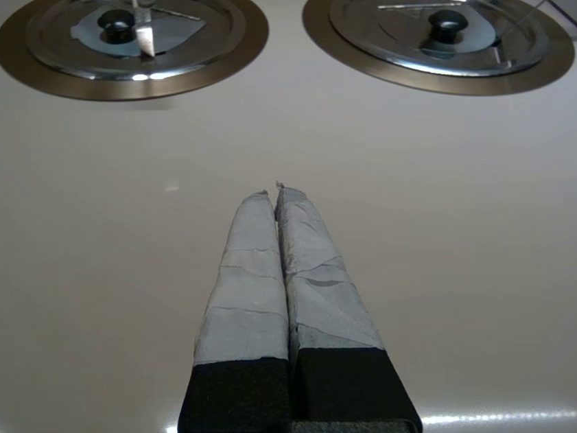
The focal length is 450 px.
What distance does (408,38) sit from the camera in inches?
20.81

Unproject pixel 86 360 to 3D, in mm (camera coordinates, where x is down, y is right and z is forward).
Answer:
(82, -115, 239)

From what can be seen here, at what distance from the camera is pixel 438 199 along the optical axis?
1.166ft

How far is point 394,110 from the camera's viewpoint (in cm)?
43.2

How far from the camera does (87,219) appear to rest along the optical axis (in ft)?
1.008

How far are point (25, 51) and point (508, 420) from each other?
520 mm

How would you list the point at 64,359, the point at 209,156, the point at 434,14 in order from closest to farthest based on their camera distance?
the point at 64,359
the point at 209,156
the point at 434,14

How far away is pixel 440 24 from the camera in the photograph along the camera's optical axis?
517mm

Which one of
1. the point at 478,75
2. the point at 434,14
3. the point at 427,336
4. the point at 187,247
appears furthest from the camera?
the point at 434,14

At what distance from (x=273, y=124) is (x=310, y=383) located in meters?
0.345

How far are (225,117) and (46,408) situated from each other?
27.5 centimetres

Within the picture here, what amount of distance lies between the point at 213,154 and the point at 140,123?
0.254ft

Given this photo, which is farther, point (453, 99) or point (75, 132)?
point (453, 99)

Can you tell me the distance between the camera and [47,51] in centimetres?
43.8

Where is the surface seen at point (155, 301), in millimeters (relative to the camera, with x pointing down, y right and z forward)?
(53, -83, 270)

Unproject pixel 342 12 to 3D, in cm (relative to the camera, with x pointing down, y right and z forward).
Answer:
(-24.7, 6.2, 55.7)

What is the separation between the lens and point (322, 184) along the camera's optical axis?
35.5 centimetres

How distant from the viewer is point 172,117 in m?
0.396

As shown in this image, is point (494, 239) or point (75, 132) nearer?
point (494, 239)

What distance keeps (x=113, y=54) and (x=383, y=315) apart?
14.58 inches

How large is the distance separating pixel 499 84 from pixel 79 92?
41.3 cm

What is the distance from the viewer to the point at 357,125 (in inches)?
16.22

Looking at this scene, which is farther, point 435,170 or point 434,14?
point 434,14
